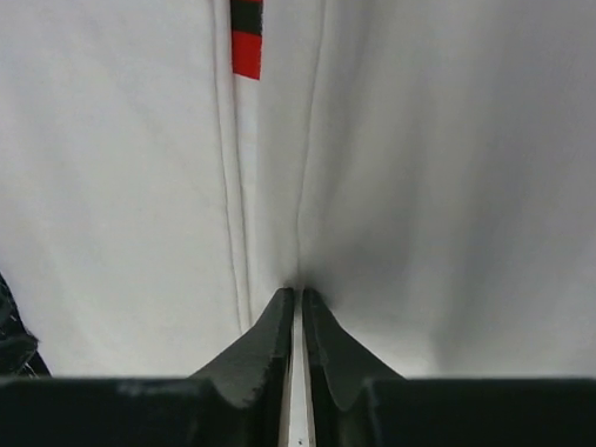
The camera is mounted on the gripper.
As for point column 491, row 179 and point column 173, row 344, the farther away is point column 173, row 344.
Looking through the camera, point column 483, row 33 is about 9 cm away.
The nearer to the camera, of point column 174, row 161 and point column 457, row 25, is point column 457, row 25.
Between point column 191, row 162 and point column 296, row 13, the nearer to the camera turns out to be point column 296, row 13.
Taking depth into account, point column 296, row 13 and point column 483, row 33 are 4 cm apart.
Point column 174, row 161 and point column 457, row 25 are 9 cm apart.
The distance from point column 191, row 162 to point column 491, row 179 is 8 cm.
